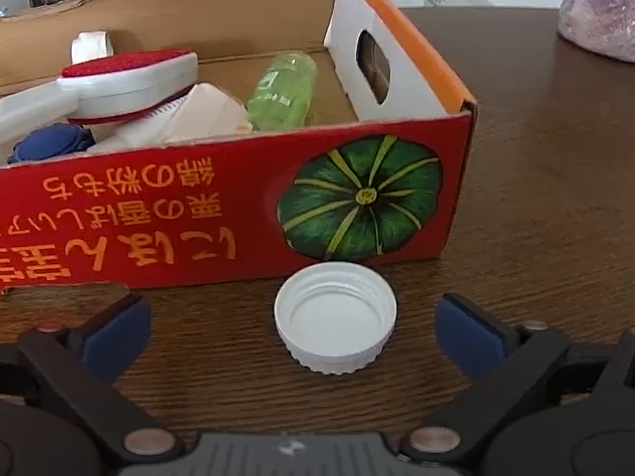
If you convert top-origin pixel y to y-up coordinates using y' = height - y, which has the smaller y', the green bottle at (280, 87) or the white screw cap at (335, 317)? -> the white screw cap
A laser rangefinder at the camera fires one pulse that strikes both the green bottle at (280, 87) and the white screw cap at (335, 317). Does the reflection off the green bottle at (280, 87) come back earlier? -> no
